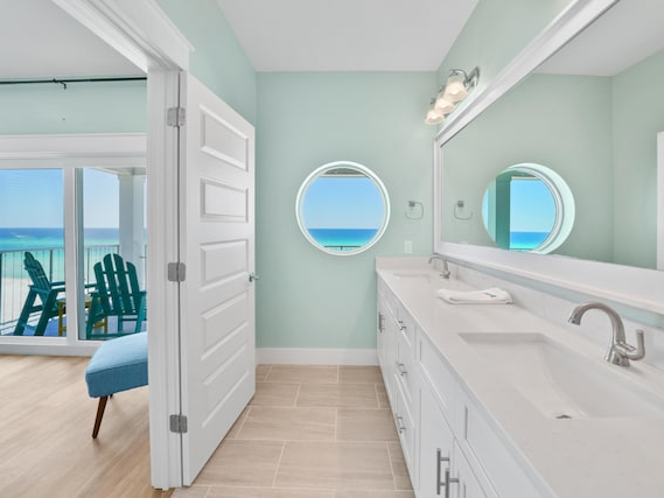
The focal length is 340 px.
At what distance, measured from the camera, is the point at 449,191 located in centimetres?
262

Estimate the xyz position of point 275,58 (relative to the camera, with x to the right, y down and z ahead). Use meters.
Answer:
(-0.47, -1.60, 2.89)

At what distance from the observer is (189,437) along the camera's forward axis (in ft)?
5.52

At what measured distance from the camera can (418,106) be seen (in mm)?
3055

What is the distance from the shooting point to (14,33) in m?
2.48

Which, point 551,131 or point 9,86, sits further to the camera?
point 9,86

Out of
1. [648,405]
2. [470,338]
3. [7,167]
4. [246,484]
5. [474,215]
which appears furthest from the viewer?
[7,167]

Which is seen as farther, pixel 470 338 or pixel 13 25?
pixel 13 25

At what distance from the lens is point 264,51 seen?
2.79 metres

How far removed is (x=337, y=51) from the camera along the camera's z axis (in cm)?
277

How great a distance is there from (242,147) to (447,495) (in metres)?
2.14

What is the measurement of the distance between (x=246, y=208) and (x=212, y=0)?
1286mm

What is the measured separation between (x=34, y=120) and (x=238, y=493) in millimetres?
3674

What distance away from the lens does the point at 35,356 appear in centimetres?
341

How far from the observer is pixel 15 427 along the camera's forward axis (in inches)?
86.7

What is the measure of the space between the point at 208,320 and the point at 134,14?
1379 mm

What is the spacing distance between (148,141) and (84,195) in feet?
8.01

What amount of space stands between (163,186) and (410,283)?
5.22 feet

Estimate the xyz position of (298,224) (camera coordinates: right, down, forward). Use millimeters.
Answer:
(-304, -221, 3111)

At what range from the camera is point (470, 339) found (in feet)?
4.03

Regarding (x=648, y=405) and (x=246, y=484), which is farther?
(x=246, y=484)

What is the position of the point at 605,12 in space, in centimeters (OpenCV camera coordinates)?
(86, -75, 107)

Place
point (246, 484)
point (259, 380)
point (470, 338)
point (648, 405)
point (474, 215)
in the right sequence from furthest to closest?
point (259, 380)
point (474, 215)
point (246, 484)
point (470, 338)
point (648, 405)
